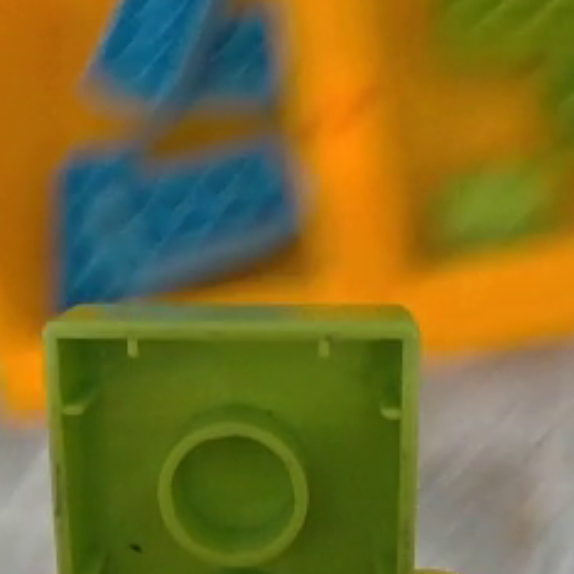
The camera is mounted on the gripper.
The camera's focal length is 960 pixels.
| the studs-up blue lego near 150,224 aperture needed | 0.042 metres |
| length estimate for the studs-up blue lego near 150,224 | 0.081 metres |
| larger camera distance the lime green lego near 231,442 or the studs-up blue lego near 150,224 | The studs-up blue lego |
| the lime green lego near 231,442 / the studs-up blue lego near 150,224 distance | 0.222 metres |
